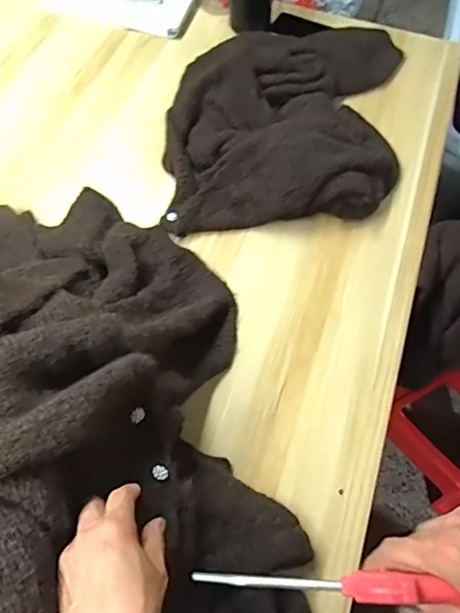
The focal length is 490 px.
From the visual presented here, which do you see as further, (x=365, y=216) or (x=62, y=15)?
(x=62, y=15)

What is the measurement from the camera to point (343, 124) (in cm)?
74.7

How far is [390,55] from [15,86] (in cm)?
68.9

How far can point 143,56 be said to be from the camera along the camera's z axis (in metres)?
0.915

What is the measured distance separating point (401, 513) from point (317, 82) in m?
1.019

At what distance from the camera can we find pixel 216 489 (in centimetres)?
51.3

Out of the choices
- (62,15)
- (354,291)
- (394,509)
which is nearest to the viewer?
(354,291)

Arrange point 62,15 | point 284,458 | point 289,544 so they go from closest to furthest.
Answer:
point 289,544, point 284,458, point 62,15

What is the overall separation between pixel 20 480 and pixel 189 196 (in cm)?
49.5

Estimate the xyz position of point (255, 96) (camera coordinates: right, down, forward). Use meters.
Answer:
(0.040, -0.323, 0.756)

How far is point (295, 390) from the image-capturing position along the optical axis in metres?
0.637

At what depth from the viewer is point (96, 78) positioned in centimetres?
90.5

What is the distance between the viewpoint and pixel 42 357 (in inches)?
16.40

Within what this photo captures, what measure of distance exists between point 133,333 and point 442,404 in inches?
43.99

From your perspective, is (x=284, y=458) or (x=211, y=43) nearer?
(x=284, y=458)

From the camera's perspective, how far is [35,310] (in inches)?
19.60

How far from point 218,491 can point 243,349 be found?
201 millimetres

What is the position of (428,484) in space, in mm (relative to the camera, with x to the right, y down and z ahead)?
(503, 451, 1241)

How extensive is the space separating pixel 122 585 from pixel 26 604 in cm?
6.2

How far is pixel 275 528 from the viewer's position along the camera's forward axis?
515 mm

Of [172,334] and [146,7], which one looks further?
[146,7]

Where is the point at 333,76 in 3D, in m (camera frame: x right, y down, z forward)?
(0.176, -0.393, 0.839)

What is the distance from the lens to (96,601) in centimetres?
32.0
